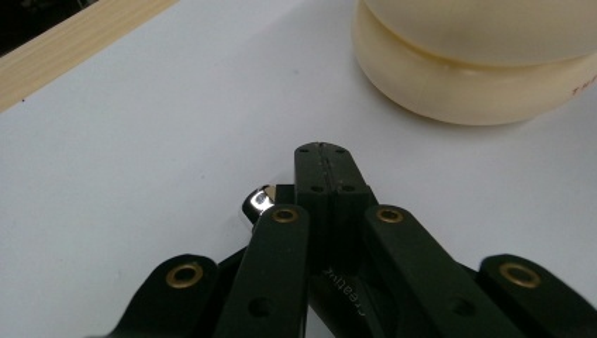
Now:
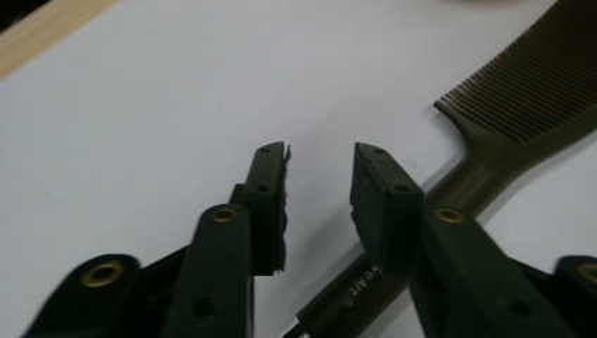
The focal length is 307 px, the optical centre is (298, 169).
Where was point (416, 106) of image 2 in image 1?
hidden
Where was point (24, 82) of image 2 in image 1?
out of view
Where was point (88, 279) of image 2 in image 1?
on the gripper
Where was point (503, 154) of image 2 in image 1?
out of view
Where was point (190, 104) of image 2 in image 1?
[84, 272]
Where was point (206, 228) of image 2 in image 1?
on the gripper
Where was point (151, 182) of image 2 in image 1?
out of view
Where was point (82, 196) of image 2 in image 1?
out of view
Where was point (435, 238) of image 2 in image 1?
on the gripper
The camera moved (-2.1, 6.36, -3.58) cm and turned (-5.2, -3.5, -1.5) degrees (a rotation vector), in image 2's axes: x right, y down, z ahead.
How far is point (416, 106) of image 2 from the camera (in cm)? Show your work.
Same point in image 1: hidden, so can't triangulate
Depth by eye ≈ 14.4 cm
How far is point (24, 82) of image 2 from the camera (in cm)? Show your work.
Same point in image 1: out of view, so can't triangulate
Depth by eye ≈ 20.0 cm
